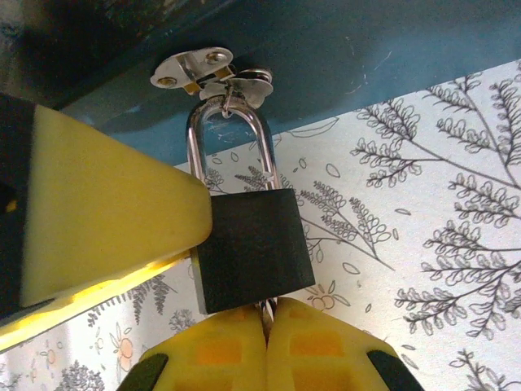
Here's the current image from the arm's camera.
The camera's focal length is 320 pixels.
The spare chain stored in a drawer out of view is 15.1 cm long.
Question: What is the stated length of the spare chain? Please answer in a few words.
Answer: 15.1 cm

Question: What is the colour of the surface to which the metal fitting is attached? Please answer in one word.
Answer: Blue

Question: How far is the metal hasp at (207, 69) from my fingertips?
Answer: 0.070 m

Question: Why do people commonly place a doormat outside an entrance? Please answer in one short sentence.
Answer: It allows visitors to wipe dirt from their shoes before entering.

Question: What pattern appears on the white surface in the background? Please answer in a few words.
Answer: Line-drawn leafy branches

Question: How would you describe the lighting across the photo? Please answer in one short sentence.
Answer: The lighting is uneven, with a dark upper left corner and a brighter white background.

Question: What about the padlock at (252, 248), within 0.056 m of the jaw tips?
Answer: yes

